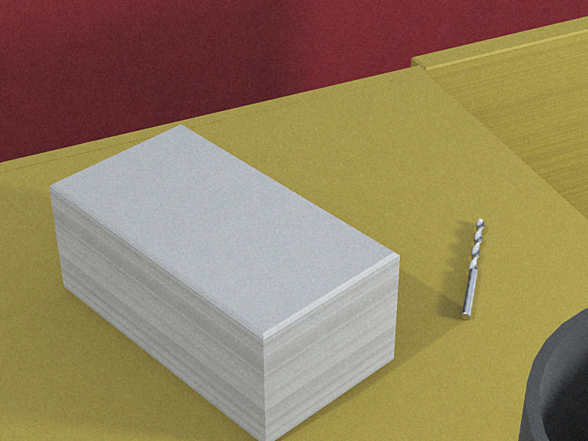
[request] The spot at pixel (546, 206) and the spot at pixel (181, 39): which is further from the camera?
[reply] spot at pixel (181, 39)
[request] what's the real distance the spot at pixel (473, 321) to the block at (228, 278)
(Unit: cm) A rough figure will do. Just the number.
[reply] 10
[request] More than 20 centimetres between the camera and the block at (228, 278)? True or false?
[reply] True.
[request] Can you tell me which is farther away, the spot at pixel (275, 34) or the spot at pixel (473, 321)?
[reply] spot at pixel (275, 34)
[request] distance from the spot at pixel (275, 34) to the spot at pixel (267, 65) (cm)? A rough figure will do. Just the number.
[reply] 3
